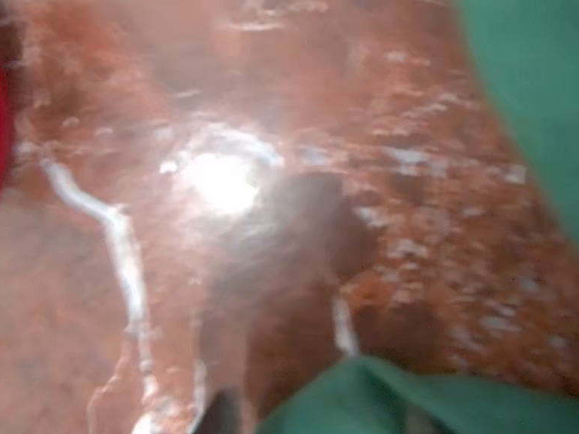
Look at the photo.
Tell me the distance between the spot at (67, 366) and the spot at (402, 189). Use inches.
My estimate is 3 inches.
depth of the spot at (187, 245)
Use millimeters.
Close to 102 millimeters.
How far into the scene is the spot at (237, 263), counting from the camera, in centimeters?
It's roughly 10 centimeters from the lens.
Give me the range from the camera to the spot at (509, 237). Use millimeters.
Around 87 millimeters.
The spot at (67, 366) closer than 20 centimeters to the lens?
yes
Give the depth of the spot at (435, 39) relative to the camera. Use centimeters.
Around 8 centimeters.
